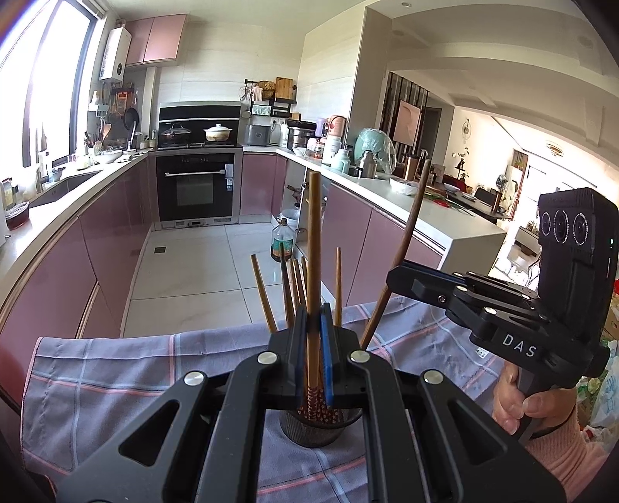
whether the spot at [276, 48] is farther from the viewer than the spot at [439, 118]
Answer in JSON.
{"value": false}
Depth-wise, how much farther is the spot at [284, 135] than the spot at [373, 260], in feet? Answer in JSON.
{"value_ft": 3.7}
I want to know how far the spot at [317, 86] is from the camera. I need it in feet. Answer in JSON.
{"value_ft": 6.3}
